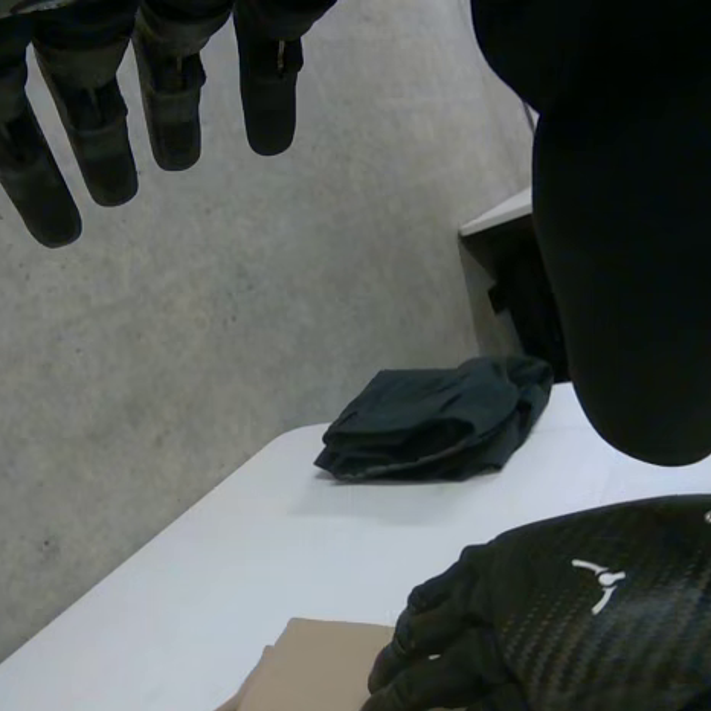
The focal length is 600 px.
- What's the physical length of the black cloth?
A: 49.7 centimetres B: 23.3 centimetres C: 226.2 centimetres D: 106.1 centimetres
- B
